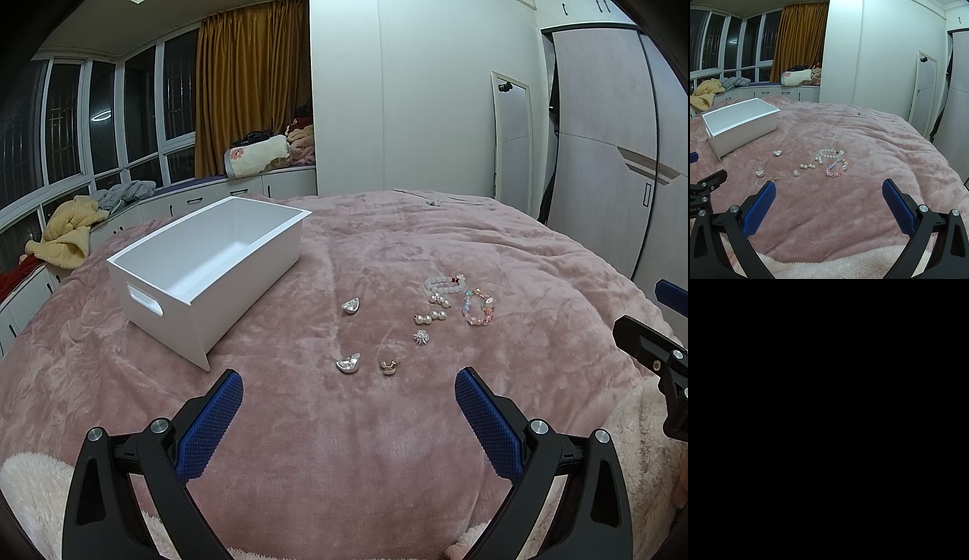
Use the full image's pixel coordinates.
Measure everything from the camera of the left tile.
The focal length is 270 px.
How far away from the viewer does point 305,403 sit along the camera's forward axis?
0.785ft

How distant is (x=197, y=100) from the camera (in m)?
1.50

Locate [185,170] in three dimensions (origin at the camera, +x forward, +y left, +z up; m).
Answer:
(1.965, 1.532, 1.211)

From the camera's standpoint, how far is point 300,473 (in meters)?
0.18

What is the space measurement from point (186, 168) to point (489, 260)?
2.60 metres

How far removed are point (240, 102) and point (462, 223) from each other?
2108 millimetres

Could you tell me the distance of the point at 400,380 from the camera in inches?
10.71

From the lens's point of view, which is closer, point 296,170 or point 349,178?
point 349,178

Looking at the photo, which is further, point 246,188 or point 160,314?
point 246,188

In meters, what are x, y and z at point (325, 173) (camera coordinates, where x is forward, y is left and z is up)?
(1.350, 0.118, 0.684)

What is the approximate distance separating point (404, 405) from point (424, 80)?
1.69 metres

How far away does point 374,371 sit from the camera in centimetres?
28.2

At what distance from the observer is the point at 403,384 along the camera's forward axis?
266 mm

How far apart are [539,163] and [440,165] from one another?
933mm

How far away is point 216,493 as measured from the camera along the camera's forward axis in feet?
0.51

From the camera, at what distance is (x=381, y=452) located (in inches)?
7.97

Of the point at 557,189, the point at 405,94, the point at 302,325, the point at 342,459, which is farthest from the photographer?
the point at 557,189
